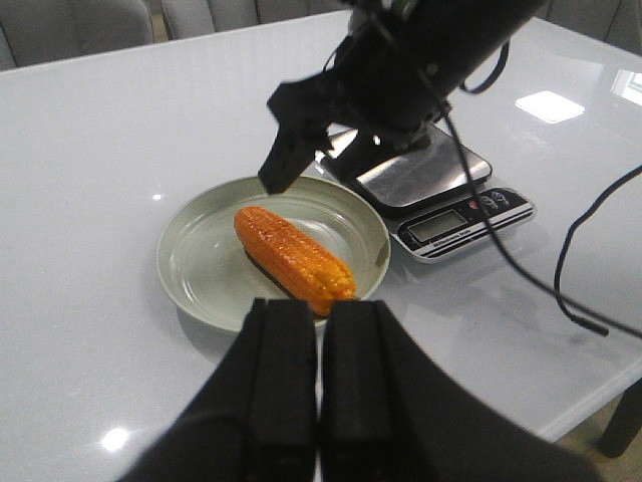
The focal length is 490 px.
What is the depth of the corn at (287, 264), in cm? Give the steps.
Physical size ≈ 4.5 cm
Edges: (275, 281), (309, 236)
Size in the image = sqrt((309 - 275)^2 + (281 - 236)^2) = 56 px
Distance = focal length * physical size / size in the image = 490 * 4.5 / 56 = 39.4 cm
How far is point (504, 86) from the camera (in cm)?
72.8
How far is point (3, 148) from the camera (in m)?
0.596
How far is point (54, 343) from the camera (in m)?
0.378
